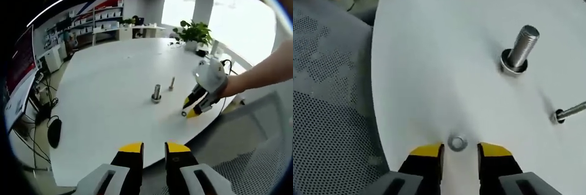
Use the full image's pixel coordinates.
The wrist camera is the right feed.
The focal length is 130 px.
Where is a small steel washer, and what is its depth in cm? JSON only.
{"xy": [458, 142], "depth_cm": 12.5}
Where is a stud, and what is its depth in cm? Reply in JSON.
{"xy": [519, 50], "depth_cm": 11.8}
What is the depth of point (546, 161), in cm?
10.8
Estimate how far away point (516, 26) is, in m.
0.19
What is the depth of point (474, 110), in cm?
13.8
